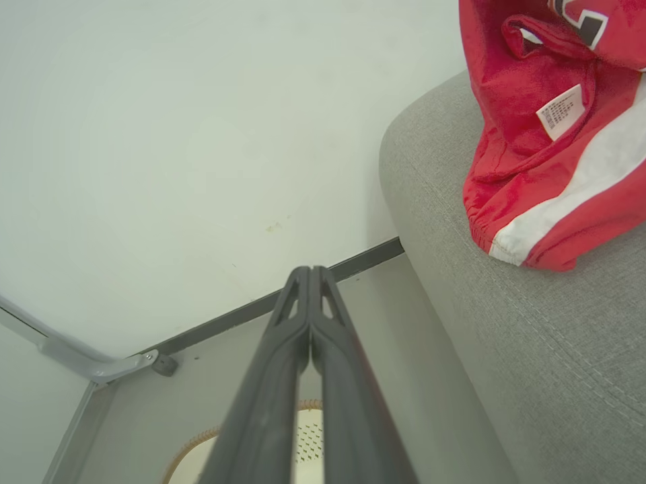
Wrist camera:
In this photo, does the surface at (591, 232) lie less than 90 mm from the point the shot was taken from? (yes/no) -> No
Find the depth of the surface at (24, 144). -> The estimated depth of the surface at (24, 144) from the camera is 546 mm.
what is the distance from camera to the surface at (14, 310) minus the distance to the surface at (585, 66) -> With the surface at (585, 66) set to zero depth, the surface at (14, 310) sits at 536 mm.
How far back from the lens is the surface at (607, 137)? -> The distance between the lens and the surface at (607, 137) is 182 mm.
